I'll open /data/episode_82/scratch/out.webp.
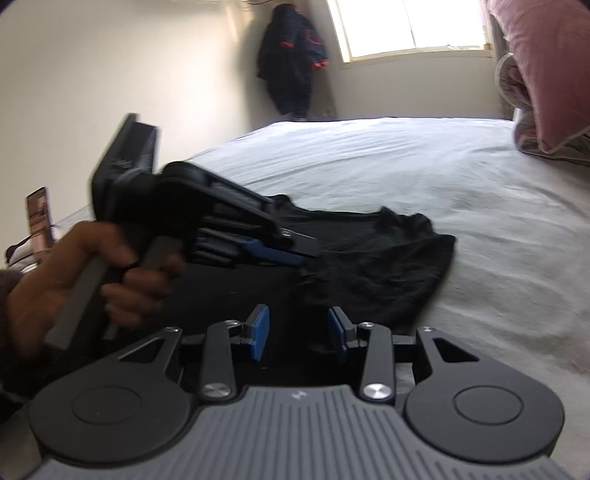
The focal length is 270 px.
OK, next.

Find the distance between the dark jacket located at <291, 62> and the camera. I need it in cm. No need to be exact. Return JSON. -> {"answer_cm": 200}
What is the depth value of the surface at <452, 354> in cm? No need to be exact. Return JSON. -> {"answer_cm": 7}
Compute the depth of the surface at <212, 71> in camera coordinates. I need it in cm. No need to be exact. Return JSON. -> {"answer_cm": 189}
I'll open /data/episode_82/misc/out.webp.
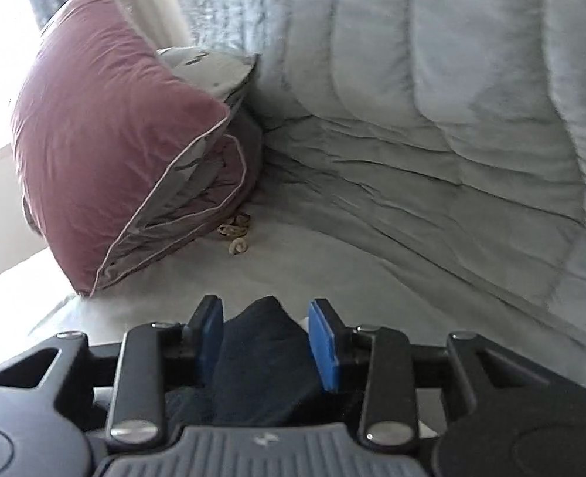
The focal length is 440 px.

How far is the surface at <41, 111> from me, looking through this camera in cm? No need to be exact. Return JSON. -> {"answer_cm": 64}
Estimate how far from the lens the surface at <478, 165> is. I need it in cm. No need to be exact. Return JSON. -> {"answer_cm": 35}
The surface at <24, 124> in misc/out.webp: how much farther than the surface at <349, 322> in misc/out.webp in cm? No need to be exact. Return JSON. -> {"answer_cm": 26}
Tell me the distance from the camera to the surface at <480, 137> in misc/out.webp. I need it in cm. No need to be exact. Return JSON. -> {"answer_cm": 31}
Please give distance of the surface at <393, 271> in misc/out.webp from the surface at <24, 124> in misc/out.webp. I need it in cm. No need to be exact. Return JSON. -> {"answer_cm": 68}
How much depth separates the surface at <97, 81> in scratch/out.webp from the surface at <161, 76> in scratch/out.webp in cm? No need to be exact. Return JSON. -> {"answer_cm": 36}
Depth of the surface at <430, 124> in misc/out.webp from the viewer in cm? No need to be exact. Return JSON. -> {"answer_cm": 36}
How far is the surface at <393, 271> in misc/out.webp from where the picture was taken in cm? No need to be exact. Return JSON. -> {"answer_cm": 44}
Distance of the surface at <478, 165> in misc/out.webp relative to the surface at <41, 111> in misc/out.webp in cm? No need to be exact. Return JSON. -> {"answer_cm": 68}
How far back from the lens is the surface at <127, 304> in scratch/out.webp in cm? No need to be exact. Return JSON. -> {"answer_cm": 16}
